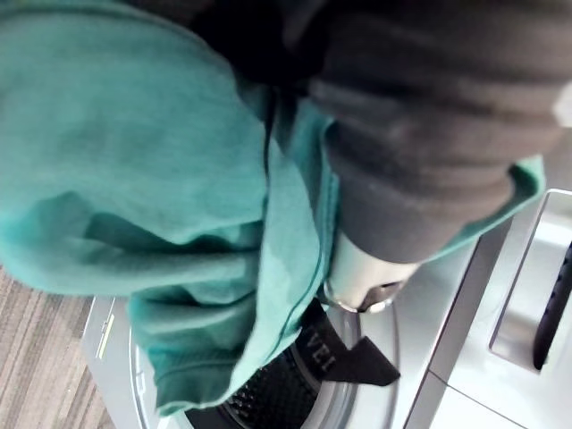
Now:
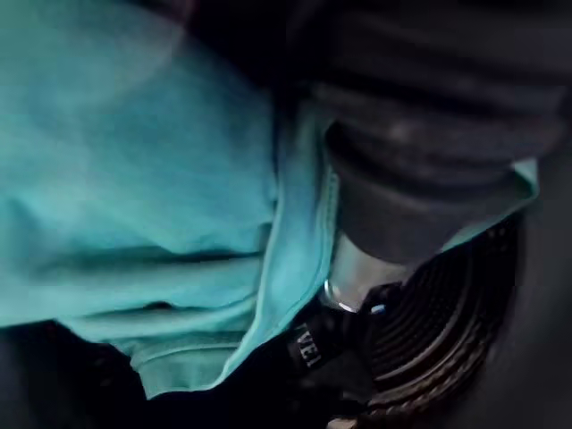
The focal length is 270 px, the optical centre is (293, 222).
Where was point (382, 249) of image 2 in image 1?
on the gripper
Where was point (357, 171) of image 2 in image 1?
on the gripper
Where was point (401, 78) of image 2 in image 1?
on the gripper
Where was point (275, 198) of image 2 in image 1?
moved
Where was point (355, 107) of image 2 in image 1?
on the gripper
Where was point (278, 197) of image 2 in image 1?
moved
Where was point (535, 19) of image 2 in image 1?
on the gripper
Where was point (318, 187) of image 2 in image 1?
moved
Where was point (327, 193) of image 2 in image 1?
moved
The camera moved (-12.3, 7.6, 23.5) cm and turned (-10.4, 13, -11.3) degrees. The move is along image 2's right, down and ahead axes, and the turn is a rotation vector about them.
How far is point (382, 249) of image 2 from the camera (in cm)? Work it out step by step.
In image 1: it moves with the camera, so can't triangulate
Depth ≈ 7.9 cm
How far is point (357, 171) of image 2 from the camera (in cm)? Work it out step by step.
In image 1: it moves with the camera, so can't triangulate
Depth ≈ 6.1 cm
